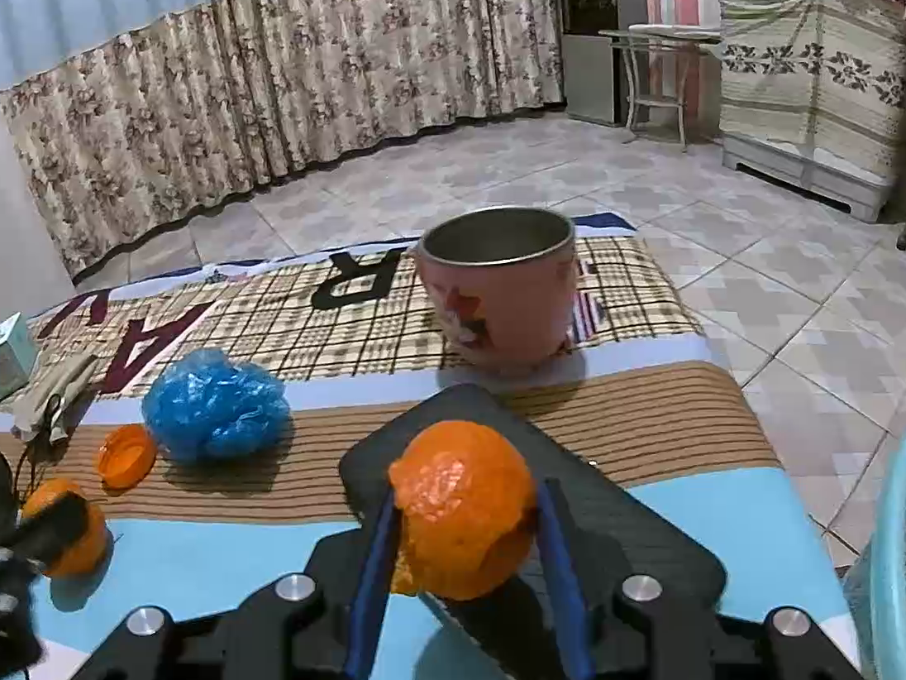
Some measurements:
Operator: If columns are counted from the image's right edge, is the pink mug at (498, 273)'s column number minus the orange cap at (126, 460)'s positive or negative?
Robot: Negative
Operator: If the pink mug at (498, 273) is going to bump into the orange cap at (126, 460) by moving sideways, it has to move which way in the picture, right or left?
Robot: Left
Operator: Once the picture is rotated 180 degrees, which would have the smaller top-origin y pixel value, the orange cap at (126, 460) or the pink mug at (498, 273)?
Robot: The orange cap
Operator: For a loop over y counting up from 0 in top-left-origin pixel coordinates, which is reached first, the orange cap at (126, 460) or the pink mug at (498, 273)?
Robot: The pink mug
